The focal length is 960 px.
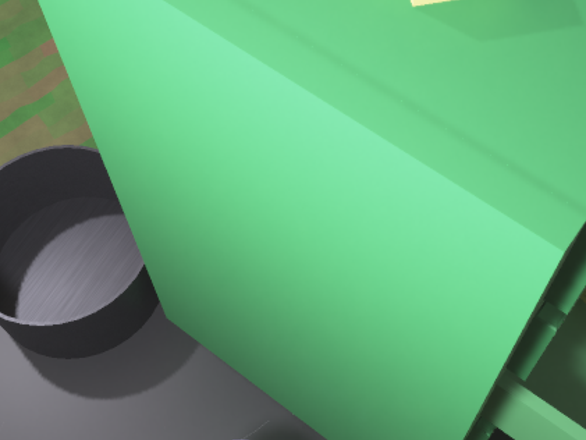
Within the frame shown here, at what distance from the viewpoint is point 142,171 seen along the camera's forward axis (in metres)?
0.59

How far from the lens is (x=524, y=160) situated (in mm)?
349

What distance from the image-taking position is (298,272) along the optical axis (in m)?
0.54

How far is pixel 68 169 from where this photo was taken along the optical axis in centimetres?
89.4

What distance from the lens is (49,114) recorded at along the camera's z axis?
72.89 inches

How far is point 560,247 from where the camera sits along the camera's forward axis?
333 mm

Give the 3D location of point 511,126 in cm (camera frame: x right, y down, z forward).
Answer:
(8.2, -3.5, 35.6)

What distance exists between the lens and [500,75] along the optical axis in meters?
0.37

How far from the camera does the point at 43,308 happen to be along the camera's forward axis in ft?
2.93

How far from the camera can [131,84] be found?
483 mm

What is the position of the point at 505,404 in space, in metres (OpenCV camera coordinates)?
(0.126, 0.109, 0.573)
